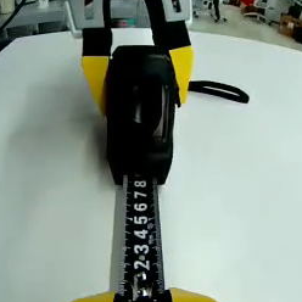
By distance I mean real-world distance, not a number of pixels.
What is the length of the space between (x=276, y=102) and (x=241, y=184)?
0.557ft

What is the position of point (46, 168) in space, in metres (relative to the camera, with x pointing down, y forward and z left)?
(0.014, 0.198, 0.085)

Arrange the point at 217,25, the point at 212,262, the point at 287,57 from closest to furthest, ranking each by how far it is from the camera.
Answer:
the point at 212,262
the point at 287,57
the point at 217,25

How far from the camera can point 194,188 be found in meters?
0.193

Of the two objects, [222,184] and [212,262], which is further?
[222,184]

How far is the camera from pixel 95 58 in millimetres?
178

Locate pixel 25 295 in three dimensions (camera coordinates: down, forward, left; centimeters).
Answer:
(8.4, 12.2, 7.5)

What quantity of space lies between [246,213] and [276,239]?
3.0 cm

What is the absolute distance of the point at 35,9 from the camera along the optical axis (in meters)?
0.901

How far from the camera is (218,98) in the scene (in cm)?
29.8

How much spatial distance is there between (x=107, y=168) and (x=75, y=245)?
0.229 ft

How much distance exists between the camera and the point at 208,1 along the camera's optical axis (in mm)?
3800

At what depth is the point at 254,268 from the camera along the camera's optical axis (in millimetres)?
145

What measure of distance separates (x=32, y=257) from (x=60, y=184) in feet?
0.205

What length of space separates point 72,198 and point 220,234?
0.108 meters

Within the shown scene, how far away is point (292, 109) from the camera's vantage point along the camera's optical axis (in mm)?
301

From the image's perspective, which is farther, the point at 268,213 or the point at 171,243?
the point at 268,213

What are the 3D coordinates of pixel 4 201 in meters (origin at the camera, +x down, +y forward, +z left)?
(0.037, 0.171, 0.112)

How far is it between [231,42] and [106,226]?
474mm

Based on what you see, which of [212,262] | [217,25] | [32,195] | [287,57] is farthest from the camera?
[217,25]

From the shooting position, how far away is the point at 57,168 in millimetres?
199

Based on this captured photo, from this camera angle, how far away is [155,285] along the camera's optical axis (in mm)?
120

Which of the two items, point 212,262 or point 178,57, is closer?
point 212,262
